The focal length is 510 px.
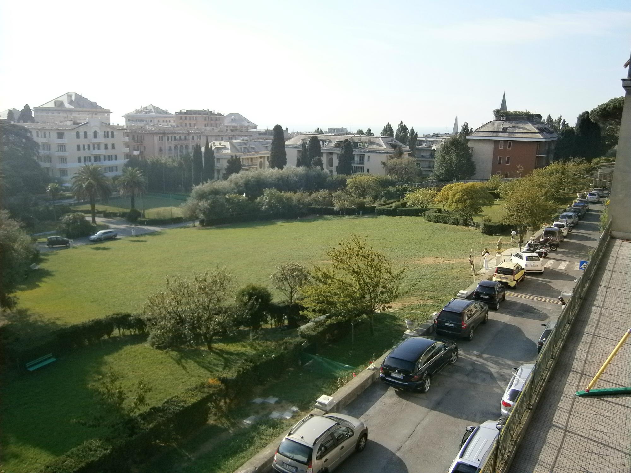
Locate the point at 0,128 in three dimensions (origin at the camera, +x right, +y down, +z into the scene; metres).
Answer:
(-32.19, -11.01, 52.06)

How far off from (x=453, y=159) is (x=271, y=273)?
42.0m

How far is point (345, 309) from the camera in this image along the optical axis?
17969mm

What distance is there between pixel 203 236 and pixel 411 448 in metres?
37.7

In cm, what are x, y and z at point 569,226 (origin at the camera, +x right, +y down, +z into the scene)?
(1836, -74, 3681)

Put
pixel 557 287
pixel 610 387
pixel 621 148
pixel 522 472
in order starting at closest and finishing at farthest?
pixel 522 472, pixel 610 387, pixel 621 148, pixel 557 287

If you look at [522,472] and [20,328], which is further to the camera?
[20,328]

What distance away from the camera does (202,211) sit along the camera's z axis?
5244cm

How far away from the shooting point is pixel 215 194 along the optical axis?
5547cm

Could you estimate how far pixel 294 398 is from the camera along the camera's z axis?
46.4 feet

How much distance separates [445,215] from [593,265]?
3416 centimetres

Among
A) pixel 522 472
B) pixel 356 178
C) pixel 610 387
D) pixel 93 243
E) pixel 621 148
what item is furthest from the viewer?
pixel 356 178

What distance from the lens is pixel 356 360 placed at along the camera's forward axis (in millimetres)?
16984

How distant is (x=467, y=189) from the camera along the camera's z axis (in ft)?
140

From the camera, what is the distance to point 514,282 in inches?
920

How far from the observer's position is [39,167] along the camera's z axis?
60562 millimetres

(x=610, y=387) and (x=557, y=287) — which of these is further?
(x=557, y=287)

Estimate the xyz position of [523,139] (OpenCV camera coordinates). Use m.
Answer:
(26.96, -12.63, 66.12)

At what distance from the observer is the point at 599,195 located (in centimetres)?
5403

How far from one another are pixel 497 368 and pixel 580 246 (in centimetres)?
2055

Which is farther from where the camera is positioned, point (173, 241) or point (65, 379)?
point (173, 241)

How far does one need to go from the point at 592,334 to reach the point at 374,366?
6693 mm

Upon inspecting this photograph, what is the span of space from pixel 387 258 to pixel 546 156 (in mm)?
45449
